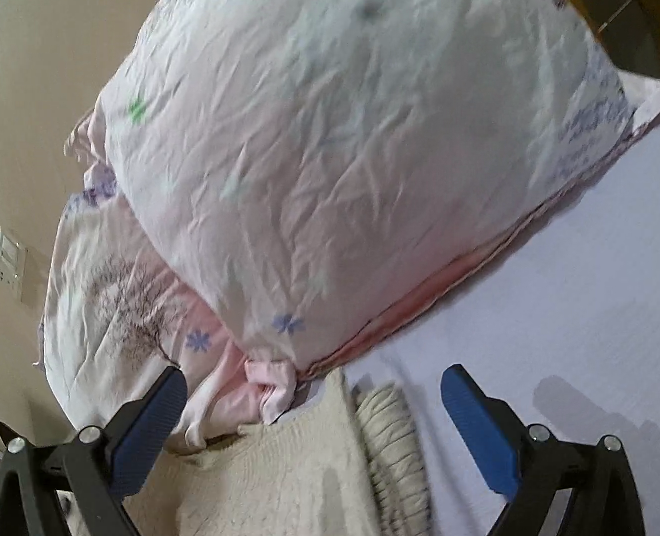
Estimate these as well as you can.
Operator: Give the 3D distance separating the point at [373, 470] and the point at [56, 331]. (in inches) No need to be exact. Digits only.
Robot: 18
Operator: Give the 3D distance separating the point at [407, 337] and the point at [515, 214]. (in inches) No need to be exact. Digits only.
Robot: 5
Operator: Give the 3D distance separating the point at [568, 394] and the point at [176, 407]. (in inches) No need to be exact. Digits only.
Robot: 7
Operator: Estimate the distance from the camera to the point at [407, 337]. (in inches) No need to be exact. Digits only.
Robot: 9
